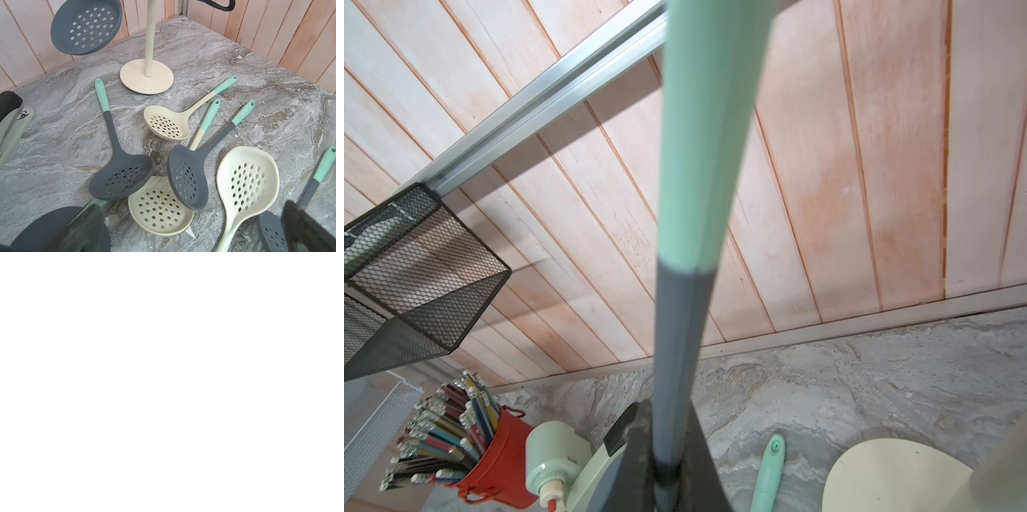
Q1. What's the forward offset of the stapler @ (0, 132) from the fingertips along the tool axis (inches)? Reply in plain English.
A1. To be level with the stapler @ (0, 132), the gripper must still advance 7.9 in.

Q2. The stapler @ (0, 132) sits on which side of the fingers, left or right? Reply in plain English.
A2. To line up with the stapler @ (0, 132), the gripper must shift left.

